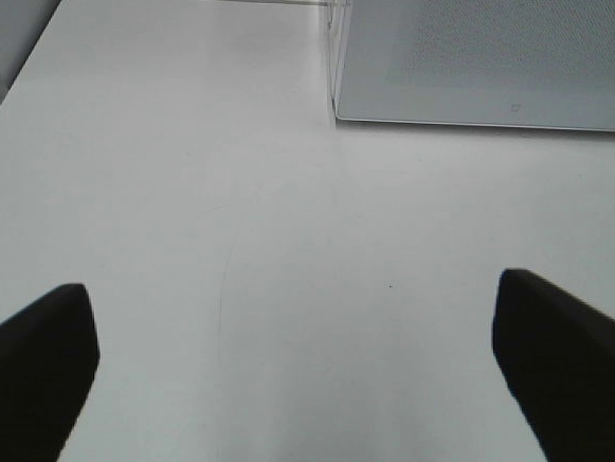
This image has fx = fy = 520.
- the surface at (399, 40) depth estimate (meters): 0.46
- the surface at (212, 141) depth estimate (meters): 0.52
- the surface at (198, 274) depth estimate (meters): 0.42
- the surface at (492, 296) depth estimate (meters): 0.43
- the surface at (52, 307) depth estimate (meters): 0.10
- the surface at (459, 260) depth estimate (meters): 0.45
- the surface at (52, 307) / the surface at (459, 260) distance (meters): 0.39
